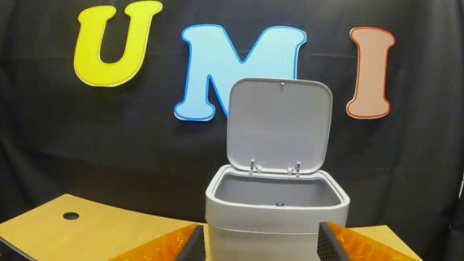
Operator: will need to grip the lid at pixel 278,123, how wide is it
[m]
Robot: 0.191 meters.
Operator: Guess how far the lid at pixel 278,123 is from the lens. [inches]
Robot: 18.7 inches.
